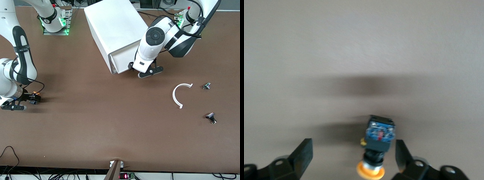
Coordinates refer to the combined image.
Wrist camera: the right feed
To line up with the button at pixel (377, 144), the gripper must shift right.
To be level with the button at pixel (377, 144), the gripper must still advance 2.3cm.
